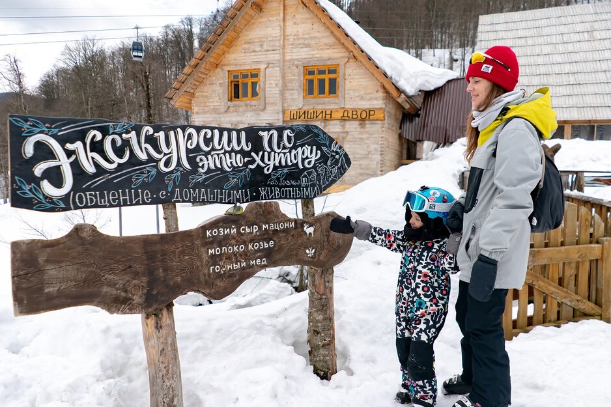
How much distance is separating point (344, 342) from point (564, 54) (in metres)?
28.0

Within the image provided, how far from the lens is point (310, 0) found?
14.2 metres

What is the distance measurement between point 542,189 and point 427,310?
3.50 feet

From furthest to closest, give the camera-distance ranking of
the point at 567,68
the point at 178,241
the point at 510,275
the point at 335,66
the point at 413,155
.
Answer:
the point at 567,68 → the point at 413,155 → the point at 335,66 → the point at 178,241 → the point at 510,275

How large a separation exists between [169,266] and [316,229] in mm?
1245

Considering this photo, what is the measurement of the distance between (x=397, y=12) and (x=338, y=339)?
181 feet

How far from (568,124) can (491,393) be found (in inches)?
953

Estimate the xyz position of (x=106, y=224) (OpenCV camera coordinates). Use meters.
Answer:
(-8.28, 0.89, 17.57)

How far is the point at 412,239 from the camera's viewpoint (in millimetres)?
2836

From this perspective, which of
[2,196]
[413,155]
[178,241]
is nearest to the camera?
[178,241]

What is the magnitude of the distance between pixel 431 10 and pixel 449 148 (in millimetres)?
45168

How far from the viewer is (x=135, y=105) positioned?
114 ft

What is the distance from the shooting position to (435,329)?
2.75 m

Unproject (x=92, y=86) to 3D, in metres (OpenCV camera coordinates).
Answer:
(-17.15, -9.39, 34.51)

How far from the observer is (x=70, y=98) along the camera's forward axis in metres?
35.9

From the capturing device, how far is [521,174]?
2.27 metres

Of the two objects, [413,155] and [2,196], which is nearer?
[413,155]

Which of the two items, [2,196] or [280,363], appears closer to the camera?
[280,363]

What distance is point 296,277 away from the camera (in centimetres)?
817

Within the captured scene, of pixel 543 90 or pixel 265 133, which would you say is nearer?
pixel 543 90

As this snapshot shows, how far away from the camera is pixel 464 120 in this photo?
14.5 m

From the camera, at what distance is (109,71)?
126 ft

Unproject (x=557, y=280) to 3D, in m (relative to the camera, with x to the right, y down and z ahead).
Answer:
(2.65, 0.81, 4.14)
